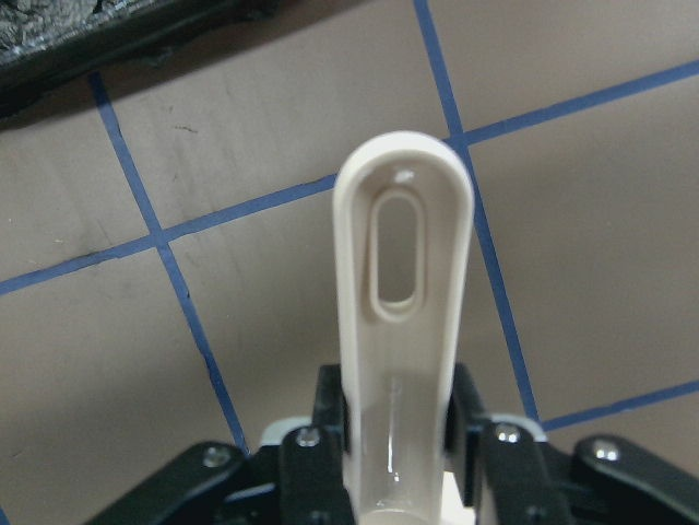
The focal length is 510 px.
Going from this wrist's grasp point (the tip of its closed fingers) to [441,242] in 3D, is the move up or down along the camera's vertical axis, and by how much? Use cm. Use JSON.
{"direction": "up", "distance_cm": 4.4}

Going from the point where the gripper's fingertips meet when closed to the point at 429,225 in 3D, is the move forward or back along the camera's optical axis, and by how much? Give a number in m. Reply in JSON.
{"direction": "back", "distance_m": 0.026}

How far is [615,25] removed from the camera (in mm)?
350

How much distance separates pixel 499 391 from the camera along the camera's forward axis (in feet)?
1.343

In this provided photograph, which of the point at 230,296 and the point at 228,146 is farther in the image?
the point at 230,296

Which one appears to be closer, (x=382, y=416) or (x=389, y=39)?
(x=382, y=416)

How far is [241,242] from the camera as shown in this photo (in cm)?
39.3

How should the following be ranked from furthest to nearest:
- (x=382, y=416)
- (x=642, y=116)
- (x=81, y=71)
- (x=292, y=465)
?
1. (x=642, y=116)
2. (x=81, y=71)
3. (x=382, y=416)
4. (x=292, y=465)

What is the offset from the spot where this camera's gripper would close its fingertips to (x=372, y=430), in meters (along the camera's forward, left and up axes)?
(0.003, 0.007, -0.015)

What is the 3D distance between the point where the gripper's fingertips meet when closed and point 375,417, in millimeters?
12

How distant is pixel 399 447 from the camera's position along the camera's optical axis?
16.4 centimetres

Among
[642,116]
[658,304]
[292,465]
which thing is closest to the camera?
[292,465]

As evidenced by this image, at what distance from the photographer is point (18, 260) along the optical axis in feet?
1.323

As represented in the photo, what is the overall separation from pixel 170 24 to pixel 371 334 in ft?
0.884

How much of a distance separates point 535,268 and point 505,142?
9.7 centimetres

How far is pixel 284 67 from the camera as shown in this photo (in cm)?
36.5

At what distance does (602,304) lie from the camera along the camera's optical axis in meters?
0.391

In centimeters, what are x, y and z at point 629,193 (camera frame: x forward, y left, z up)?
(37.3, -19.9, 5.0)

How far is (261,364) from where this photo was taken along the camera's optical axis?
0.414 meters

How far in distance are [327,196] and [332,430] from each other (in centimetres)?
28.3

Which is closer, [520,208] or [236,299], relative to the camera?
[520,208]

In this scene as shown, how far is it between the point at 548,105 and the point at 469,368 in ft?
0.676

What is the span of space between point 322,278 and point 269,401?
0.378 ft

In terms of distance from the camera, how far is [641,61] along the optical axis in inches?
13.96

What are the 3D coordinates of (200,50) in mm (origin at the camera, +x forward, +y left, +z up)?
(365, 113, 150)

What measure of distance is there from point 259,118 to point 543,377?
0.297 meters

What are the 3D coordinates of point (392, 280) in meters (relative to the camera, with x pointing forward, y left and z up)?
(0.394, -0.026, -0.015)
